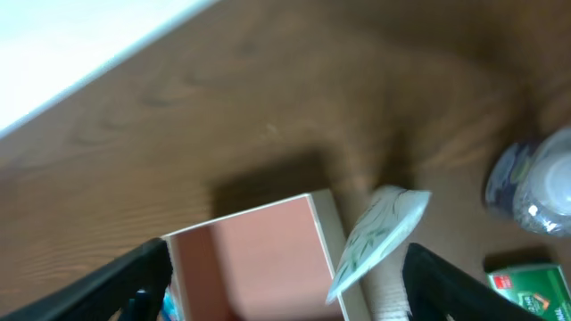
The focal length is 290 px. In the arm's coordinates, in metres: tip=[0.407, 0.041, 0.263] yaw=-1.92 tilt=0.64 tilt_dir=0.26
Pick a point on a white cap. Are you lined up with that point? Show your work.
White cap: at (550, 175)
Going straight down, the gripper lands at: (373, 206)
Offset right in the image ≈ 0.123 m
Offset up in the image ≈ 0.032 m
Image right, in the arm's axes = (cos(yaw), sin(yaw)) = (cos(-1.92), sin(-1.92)) = (-0.342, -0.940)
Image up, in the arm's axes = (-sin(yaw), cos(yaw)) = (0.940, -0.342)
Move = offset right · image right + offset up · image up = 0.123 · (-0.342, -0.940) + 0.032 · (0.940, -0.342) = (-0.012, -0.127) m
New position = tip + move = (0.407, 0.041) + (-0.012, -0.127) = (0.395, -0.086) m
Distance to move = √((-0.012)² + (-0.127)²) = 0.128 m
Lined up (within 0.02 m)? 0.128 ≥ 0.02, so no
